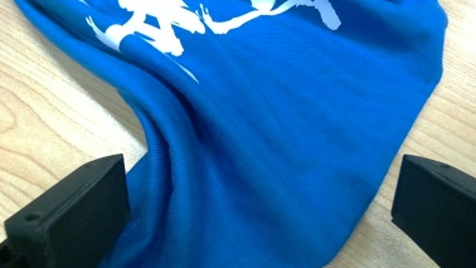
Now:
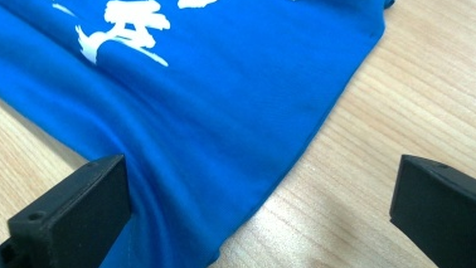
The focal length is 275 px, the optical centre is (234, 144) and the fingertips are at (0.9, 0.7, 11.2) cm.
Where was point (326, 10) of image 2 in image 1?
[373, 47]
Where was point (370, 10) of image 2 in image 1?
[428, 50]
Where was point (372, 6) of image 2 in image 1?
[428, 45]
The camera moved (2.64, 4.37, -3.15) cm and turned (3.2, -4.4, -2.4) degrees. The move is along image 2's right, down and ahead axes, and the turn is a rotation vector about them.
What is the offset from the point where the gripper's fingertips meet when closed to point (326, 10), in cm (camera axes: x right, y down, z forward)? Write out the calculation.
Same point in image 1: (373, 47)
Lens distortion: small
Corrected for the turn = (373, 47) rotated by (-3.2, 4.4, 2.4) degrees = (402, 67)
Parallax in x = 402 - 326 = 76 px
Pixels from centre = 402 - 234 = 168 px
Depth = (focal length · move right - pixels from centre · move ahead) / parallax = (275 · 2.64 - 168 · (-3.15)) / 76 = (726 - (-529.2)) / 76 = 1255.2 / 76 = 16.5 cm
Right of the camera = (x - centre x) · depth / focal length = (326 - 234) · 16.5 / 275 = 5.5 cm
Down from the camera = (y - centre y) · depth / focal length = (10 - 144) · 16.5 / 275 = -8.0 cm
From the fingertips = (right, down, depth) - fingertips = (5.5, -8.0, 16.5) - (0.9, 0.7, 11.2) = (4.6, -8.7, 5.3) cm
If I closed now, would that point be between the fingertips? no
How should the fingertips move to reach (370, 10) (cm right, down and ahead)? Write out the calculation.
Same point in image 1: (428, 50)
Lens distortion: small
Corrected for the turn = (428, 50) rotated by (-3.2, 4.4, 2.4) degrees = (461, 71)
Parallax in x = 461 - 370 = 91 px
Pixels from centre = 461 - 234 = 227 px
Depth = (focal length · move right - pixels from centre · move ahead) / parallax = (275 · 2.64 - 227 · (-3.15)) / 91 = (726 - (-715.05)) / 91 = 1441.05 / 91 = 15.8 cm
Right of the camera = (x - centre x) · depth / focal length = (370 - 234) · 15.8 / 275 = 7.8 cm
Down from the camera = (y - centre y) · depth / focal length = (10 - 144) · 15.8 / 275 = -7.7 cm
From the fingertips = (right, down, depth) - fingertips = (7.8, -7.7, 15.8) - (0.9, 0.7, 11.2) = (6.9, -8.4, 4.6) cm
If I closed now, would that point be between the fingertips? no
